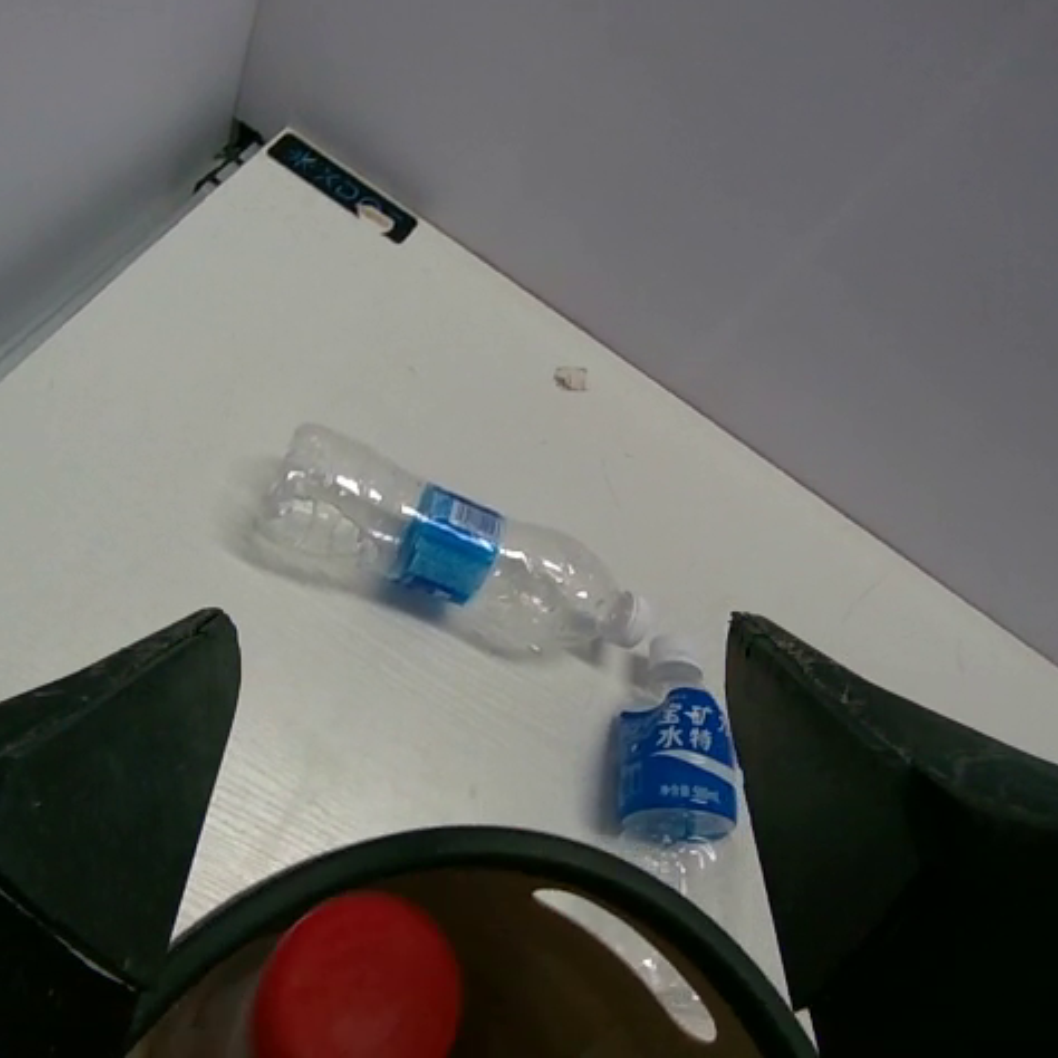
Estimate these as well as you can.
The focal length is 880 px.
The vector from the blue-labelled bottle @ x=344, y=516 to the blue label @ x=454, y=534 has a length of 6.0 cm.
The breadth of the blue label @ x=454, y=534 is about 4.8 cm.
